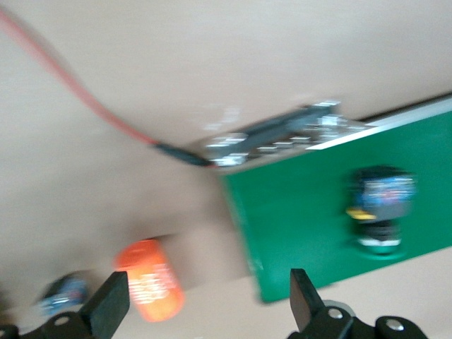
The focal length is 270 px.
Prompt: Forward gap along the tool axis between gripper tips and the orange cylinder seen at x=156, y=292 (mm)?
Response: around 121 millimeters

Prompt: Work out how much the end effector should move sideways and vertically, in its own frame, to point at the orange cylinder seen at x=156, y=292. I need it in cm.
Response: left: 6.7 centimeters, down: 7.7 centimeters

